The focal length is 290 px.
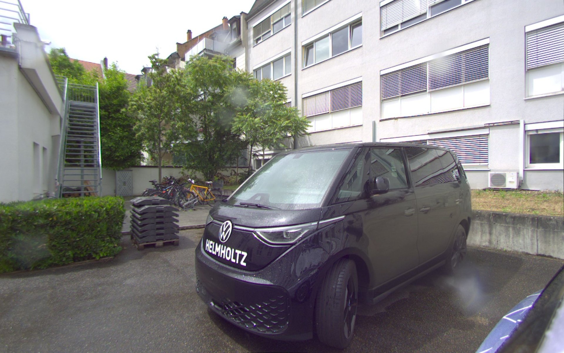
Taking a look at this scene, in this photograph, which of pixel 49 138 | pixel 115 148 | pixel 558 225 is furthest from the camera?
pixel 115 148

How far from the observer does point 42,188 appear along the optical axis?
8958mm

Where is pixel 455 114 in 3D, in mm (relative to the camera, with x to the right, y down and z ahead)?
(6712, -2144, 11071)

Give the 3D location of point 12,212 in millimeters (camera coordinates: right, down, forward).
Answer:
(-4093, 579, 4498)

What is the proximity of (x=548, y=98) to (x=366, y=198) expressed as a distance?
9.91 m

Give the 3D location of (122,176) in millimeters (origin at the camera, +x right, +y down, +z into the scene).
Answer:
(-8858, 179, 16550)

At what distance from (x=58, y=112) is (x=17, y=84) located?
5550mm

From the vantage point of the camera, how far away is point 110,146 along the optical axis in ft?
53.6

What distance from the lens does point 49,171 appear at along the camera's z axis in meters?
10.5

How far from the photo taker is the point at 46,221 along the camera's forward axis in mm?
4658

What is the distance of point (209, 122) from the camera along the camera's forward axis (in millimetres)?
14683

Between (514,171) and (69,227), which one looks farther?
(514,171)

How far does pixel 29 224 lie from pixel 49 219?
1.01ft

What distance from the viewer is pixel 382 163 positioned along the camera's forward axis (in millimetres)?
4013

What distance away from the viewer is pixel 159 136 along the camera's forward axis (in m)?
14.1

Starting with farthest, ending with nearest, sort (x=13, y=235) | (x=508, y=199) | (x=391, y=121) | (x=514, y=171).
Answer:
(x=391, y=121), (x=514, y=171), (x=508, y=199), (x=13, y=235)

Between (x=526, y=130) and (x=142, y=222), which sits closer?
(x=142, y=222)

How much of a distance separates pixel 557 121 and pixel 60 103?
1731 cm

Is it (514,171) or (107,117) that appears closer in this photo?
(514,171)

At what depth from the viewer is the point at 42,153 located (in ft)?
32.4

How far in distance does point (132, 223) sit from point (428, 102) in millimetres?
11528

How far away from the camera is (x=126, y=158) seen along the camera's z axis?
56.5 feet

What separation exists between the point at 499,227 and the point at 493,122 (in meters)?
6.23
